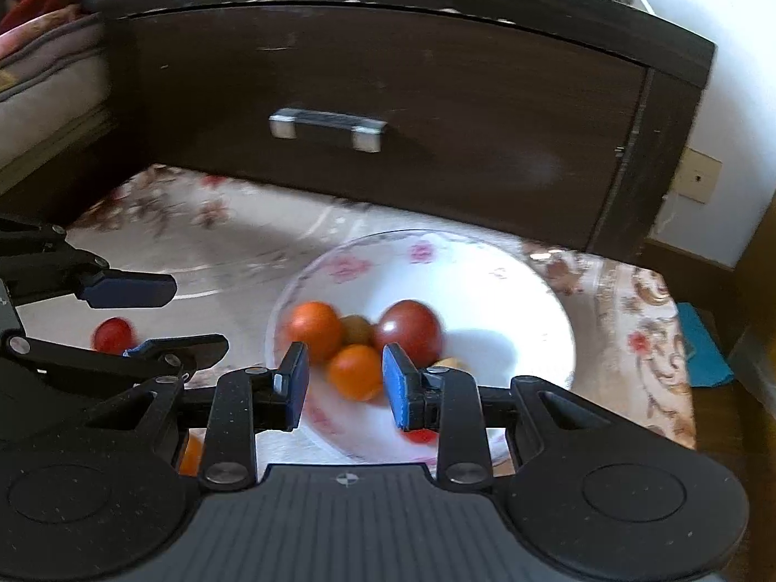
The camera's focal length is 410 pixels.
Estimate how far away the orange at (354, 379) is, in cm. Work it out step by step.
Real size ≈ 3.2 cm
Endpoints: (354, 344), (354, 400)
Apparent size = 400 − 344 = 56 px
Depth = focal length × real size / apparent size = 410 × 3.2 / 56 = 23.4 cm
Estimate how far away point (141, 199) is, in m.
0.398
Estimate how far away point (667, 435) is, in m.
0.190
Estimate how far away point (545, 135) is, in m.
0.263
